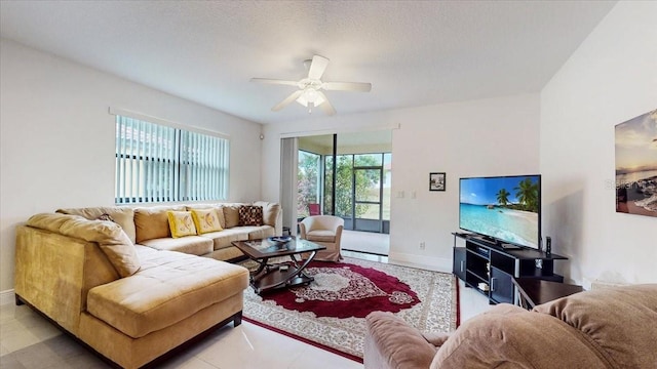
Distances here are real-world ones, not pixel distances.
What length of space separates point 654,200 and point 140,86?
5175 millimetres

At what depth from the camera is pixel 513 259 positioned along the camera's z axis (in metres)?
2.62

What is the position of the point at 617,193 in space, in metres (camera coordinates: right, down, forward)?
(2.03, 0.06, 1.87)

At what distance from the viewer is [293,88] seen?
370 centimetres

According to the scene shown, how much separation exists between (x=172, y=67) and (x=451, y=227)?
14.3 feet

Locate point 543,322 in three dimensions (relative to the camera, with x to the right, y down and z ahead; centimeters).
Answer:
(45, 29, 56)

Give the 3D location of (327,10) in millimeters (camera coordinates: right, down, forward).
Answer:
(-4, -1324, 2020)

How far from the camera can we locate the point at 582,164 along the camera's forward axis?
2412 mm

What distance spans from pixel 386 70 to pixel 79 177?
3805 millimetres

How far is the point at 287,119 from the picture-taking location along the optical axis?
542 centimetres

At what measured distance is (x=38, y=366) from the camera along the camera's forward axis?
1719mm

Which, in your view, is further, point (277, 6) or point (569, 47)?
point (569, 47)

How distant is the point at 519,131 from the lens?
374cm

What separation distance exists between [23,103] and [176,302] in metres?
2.82

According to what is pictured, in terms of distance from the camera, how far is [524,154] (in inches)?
147

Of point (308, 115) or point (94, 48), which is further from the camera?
point (308, 115)

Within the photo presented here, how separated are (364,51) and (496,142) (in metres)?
2.54

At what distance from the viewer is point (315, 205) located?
622cm

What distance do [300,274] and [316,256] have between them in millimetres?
815

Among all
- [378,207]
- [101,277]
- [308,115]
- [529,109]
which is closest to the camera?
[101,277]

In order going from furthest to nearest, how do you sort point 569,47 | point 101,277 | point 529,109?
1. point 529,109
2. point 569,47
3. point 101,277

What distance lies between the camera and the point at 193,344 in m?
1.98
